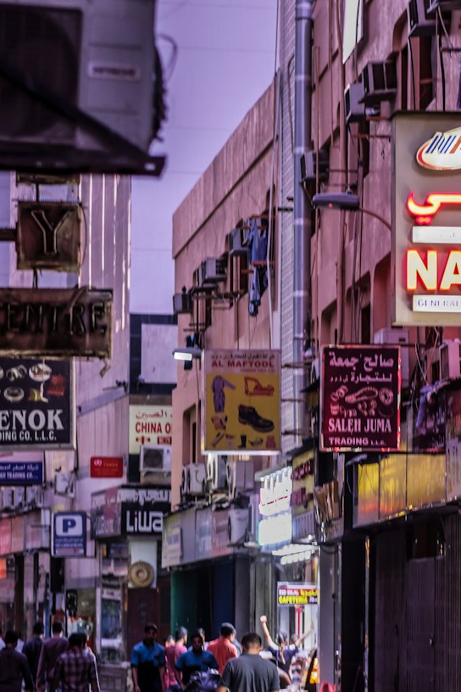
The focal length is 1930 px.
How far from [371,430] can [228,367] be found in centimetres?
966

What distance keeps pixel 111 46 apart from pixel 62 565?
63765 mm

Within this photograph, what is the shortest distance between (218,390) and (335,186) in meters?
4.36

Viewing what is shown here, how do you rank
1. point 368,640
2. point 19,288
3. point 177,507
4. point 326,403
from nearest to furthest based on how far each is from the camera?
point 19,288, point 326,403, point 368,640, point 177,507

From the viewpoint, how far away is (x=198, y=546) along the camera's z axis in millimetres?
46861

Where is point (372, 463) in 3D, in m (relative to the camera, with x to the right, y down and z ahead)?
(2.13, 1.76, 28.88)

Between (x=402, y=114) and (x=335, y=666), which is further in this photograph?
(x=335, y=666)

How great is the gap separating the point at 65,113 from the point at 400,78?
836 inches

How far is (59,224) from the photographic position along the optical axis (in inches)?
700

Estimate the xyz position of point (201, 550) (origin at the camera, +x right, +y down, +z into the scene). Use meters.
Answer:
(-0.70, 4.92, 46.42)

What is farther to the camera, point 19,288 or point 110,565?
point 110,565

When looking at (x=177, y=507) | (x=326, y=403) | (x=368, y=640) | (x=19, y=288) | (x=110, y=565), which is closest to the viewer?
(x=19, y=288)

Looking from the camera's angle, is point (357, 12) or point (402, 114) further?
point (357, 12)

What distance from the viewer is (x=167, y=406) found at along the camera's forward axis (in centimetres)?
5796

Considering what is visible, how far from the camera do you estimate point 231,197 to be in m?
44.5

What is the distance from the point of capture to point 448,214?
19.4 m

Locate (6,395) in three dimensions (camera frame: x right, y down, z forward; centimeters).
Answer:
(-320, 71, 2767)

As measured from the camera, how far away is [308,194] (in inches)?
1352

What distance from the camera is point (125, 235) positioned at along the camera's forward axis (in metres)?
70.7

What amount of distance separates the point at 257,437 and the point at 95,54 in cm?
2730

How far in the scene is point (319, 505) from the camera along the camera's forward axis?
105ft

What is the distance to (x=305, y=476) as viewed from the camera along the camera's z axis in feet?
111

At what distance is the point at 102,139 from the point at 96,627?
5552cm
